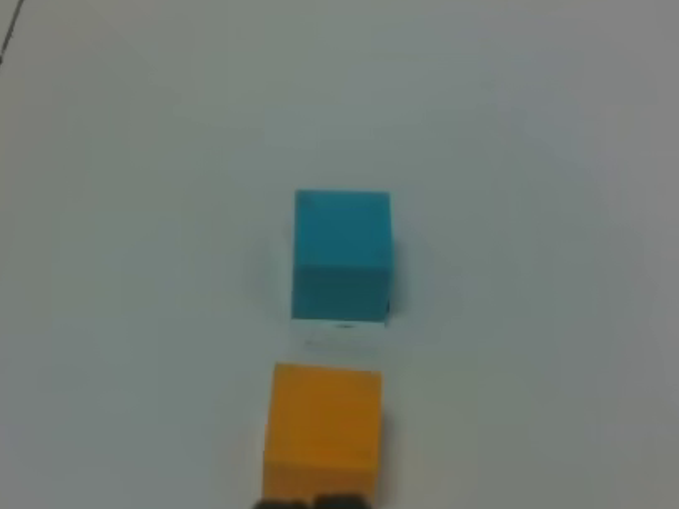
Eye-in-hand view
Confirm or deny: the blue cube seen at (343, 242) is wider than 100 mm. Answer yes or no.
No.

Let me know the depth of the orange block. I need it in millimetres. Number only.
363

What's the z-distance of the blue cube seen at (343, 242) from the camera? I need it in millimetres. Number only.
411

